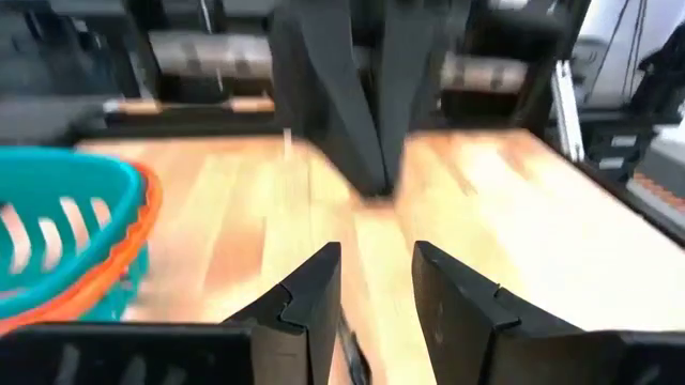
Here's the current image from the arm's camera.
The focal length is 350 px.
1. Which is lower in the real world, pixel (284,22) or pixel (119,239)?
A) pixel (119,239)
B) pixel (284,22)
A
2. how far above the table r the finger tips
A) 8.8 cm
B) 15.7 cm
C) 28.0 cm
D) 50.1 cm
B
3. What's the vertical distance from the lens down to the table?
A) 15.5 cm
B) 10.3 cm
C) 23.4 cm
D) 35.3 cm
C
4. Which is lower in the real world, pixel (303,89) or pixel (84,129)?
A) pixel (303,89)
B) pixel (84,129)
B
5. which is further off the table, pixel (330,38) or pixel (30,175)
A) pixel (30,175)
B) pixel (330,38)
B
